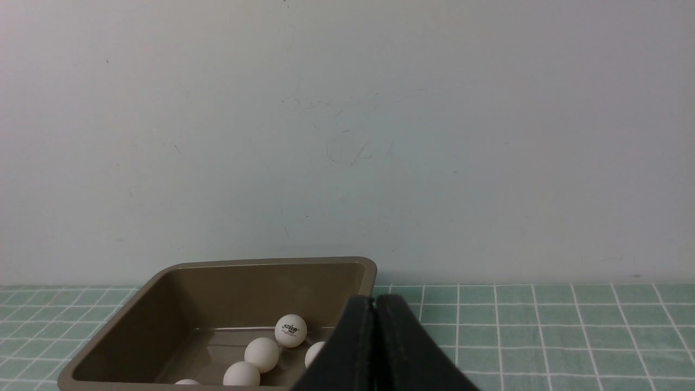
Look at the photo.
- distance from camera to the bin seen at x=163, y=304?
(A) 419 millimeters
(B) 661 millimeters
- B
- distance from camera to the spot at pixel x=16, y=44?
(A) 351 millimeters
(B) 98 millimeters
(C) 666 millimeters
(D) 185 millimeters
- C
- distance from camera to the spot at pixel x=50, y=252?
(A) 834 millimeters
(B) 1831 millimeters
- A
